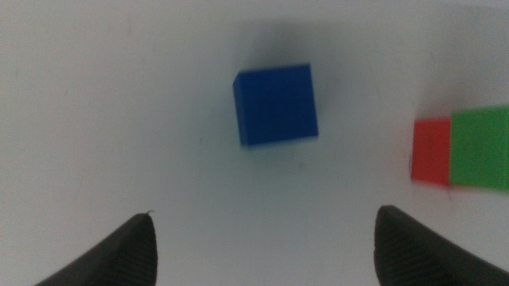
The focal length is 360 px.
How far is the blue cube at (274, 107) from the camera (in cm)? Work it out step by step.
Real size ≈ 4.9 cm
Edge pixels: (270, 68), (279, 140)
Size in the image = √((279 − 270)² + (140 − 68)²) = 73 px
Depth = focal length × real size / size in the image = 360 × 4.9 / 73 = 24.2 cm
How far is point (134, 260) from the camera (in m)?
0.100
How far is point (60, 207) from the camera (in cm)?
27.3
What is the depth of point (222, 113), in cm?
28.9
